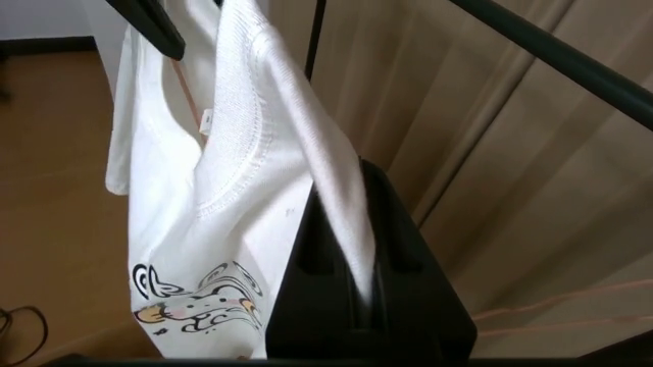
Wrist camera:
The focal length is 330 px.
> What distance is there between the point at <392, 136> and the point at <394, 118> (cm)?
6.5
> what is distance of the point at <481, 312> to the camera
In cm, please.
102.8
> What's the z-distance of the point at <384, 116> from the camera (cm)?
107.8
> So how far away from us is the point at <394, 118> in this picture (cm)?
104.5
> how far apart the point at <113, 43> and the point at <384, 116>
In cm, please.
112.7
> Range to the point at <392, 136> (cm)?
108.8
> Need depth of the point at <113, 43> from the camera. In cm, please.
131.5
